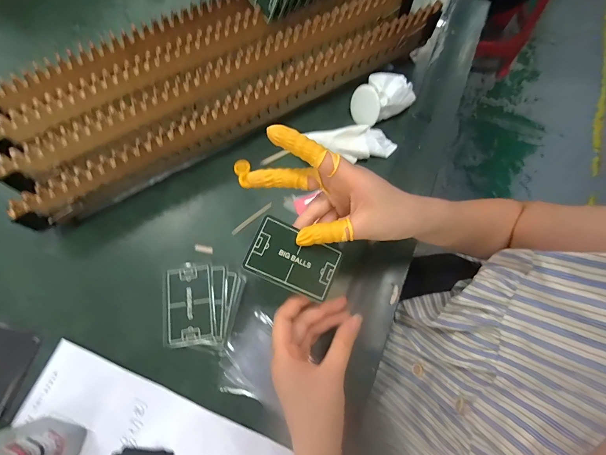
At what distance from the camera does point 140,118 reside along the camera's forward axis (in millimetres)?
368

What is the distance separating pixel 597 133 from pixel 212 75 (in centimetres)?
165.0

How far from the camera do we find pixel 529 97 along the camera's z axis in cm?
135.0

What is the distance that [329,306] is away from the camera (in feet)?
1.005

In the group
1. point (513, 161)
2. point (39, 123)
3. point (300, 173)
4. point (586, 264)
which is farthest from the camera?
point (513, 161)

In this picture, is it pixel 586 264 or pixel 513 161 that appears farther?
pixel 513 161

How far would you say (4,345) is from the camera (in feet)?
1.097

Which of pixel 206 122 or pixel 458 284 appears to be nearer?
pixel 206 122

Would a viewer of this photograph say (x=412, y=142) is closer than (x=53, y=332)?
No

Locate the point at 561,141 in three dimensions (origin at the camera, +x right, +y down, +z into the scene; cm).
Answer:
(106.7, -35.7, 131.2)

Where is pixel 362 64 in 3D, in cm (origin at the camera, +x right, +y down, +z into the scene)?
(8.1, -22.4, 42.4)

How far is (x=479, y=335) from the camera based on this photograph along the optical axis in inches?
10.40

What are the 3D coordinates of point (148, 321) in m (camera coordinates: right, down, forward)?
(-0.182, 0.110, 0.353)

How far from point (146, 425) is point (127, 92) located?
393 mm

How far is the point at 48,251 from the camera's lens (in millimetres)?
369

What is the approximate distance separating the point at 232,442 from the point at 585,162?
1.657m

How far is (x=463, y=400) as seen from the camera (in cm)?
26.5

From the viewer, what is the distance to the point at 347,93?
1.482 feet

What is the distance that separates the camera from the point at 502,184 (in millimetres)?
1273

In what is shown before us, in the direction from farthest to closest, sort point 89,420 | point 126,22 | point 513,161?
point 513,161 → point 126,22 → point 89,420

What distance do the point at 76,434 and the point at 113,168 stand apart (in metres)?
0.280

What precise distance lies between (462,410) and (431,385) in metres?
0.053

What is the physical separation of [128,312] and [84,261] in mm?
89
